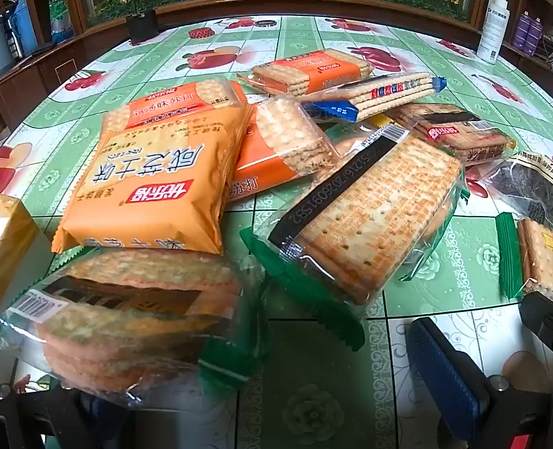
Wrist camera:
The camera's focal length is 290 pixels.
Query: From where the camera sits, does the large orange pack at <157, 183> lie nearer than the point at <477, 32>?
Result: yes
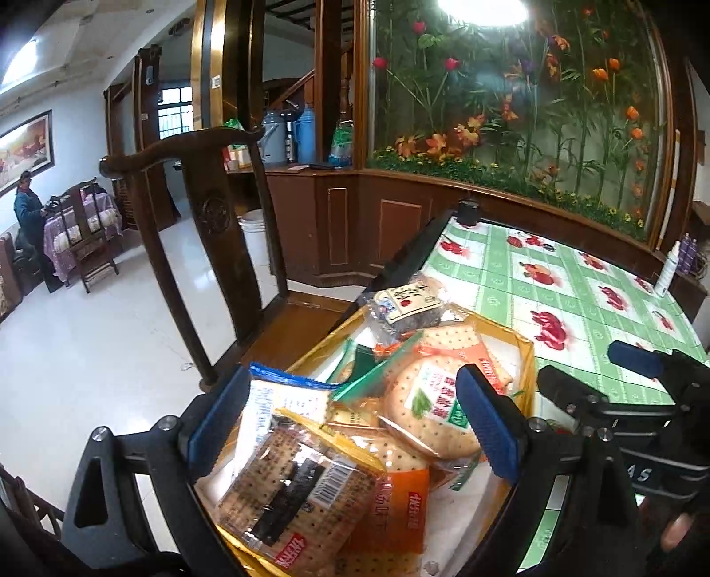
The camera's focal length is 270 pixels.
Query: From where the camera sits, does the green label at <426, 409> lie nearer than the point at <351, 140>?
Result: yes
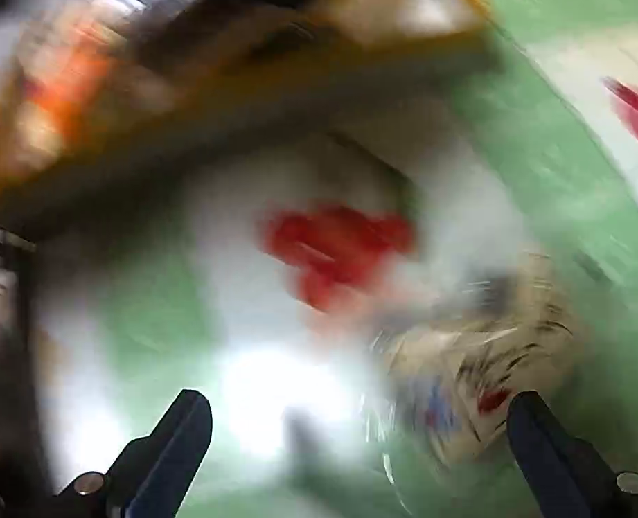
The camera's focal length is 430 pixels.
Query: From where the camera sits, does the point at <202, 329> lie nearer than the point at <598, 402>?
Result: no
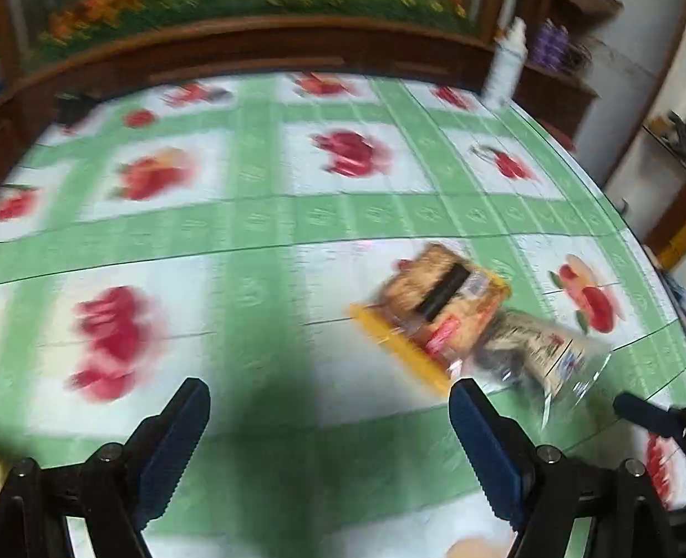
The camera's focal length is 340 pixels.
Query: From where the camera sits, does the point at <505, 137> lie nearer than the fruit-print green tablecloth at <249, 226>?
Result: no
